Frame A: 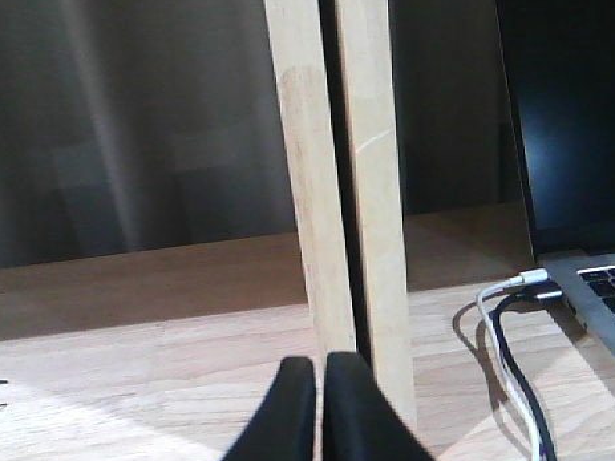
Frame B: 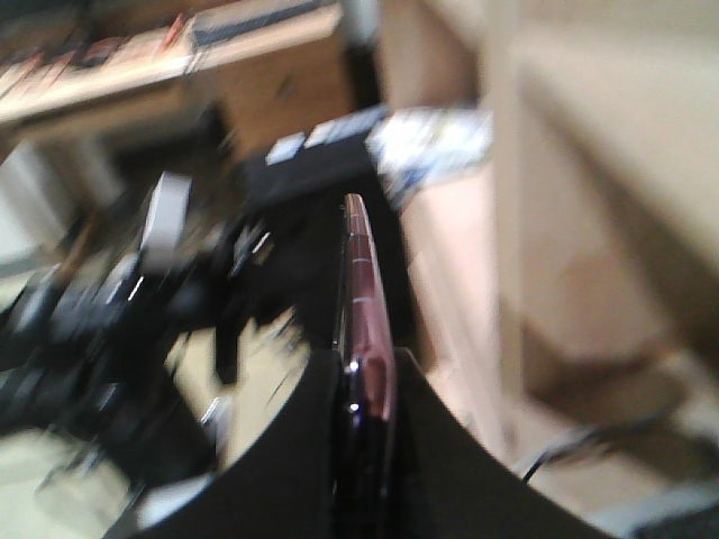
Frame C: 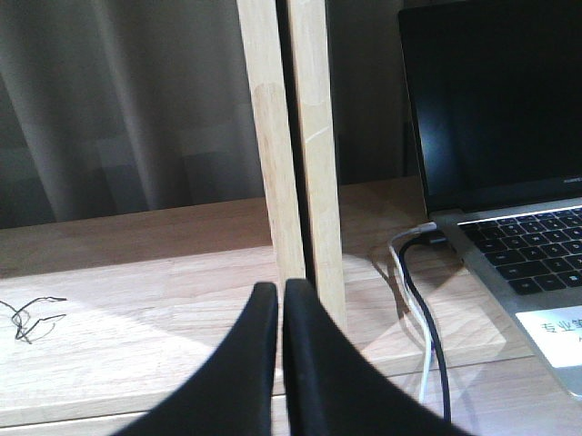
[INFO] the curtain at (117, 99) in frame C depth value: 619 mm
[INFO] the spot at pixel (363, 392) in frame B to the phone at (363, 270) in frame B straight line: 35 mm
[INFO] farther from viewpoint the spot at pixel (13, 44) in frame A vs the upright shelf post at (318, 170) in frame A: the spot at pixel (13, 44) in frame A
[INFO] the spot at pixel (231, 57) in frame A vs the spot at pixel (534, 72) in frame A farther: the spot at pixel (231, 57) in frame A
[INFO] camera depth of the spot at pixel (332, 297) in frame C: 295 mm
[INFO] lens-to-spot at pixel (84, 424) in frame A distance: 381 mm
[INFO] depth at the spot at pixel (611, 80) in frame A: 467 mm
